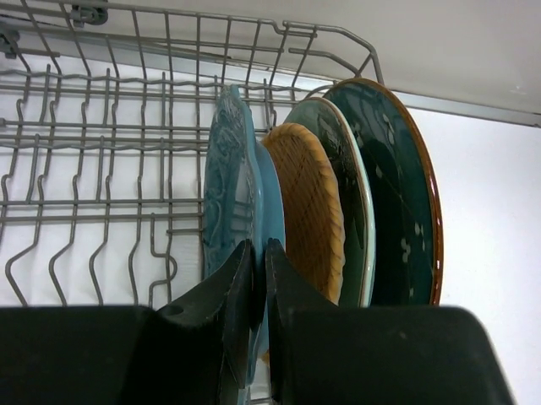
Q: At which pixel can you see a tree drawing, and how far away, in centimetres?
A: tree drawing not found
Q: Compute the depth of the orange woven plate in camera coordinates. (in centimetres)
A: 20.5 centimeters
Q: depth of the pale-rimmed plate
(in centimetres)
A: 15.7 centimeters
Q: Give the pixel coordinates of a dark teal plate.
A: 401,203
